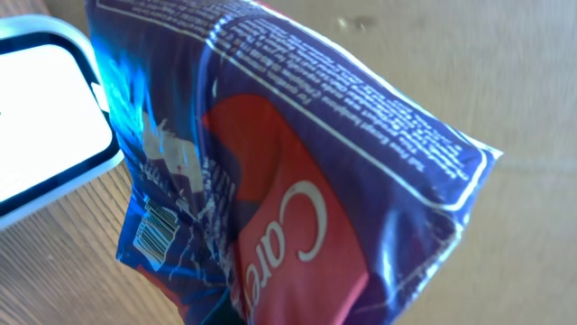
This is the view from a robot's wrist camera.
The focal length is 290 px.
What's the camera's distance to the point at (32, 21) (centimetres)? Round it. 14 centimetres
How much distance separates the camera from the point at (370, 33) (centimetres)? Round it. 17 centimetres
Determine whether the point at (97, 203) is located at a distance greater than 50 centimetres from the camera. Nope
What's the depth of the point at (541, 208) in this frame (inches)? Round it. 8 inches
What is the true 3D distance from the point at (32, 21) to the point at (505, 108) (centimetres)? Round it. 26 centimetres
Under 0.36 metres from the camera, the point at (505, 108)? Yep
